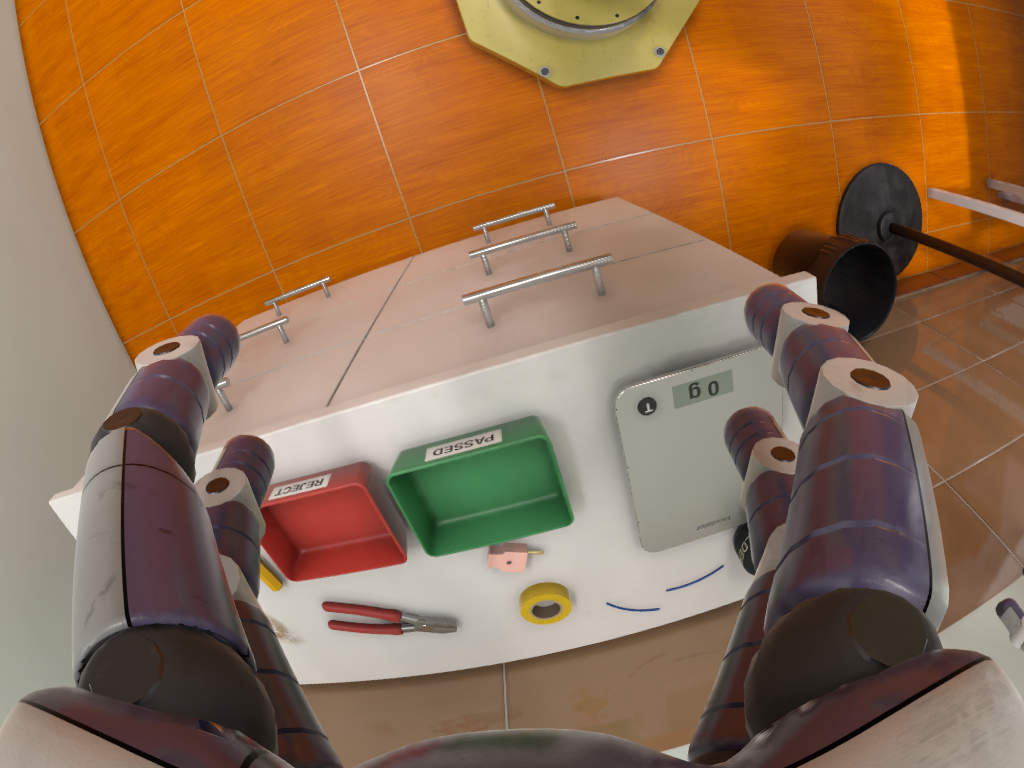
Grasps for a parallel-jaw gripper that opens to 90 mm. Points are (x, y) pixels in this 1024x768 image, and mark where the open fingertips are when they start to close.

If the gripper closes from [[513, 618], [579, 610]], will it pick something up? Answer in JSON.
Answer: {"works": false, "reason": "slips"}

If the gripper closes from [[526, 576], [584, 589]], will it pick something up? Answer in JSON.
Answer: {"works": false, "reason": "slips"}

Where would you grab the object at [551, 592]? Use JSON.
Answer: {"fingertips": [[510, 603], [578, 594]]}

